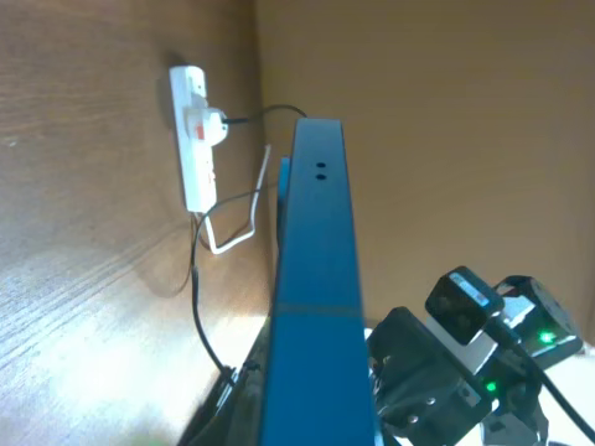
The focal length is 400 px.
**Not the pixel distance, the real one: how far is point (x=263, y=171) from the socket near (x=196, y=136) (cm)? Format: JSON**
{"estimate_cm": 39.7}

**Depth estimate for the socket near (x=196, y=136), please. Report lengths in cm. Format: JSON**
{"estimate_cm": 55.4}

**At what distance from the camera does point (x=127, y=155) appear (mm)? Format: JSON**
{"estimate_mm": 465}

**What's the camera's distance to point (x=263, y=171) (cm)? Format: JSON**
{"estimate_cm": 94.7}

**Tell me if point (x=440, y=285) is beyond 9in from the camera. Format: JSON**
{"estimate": true}

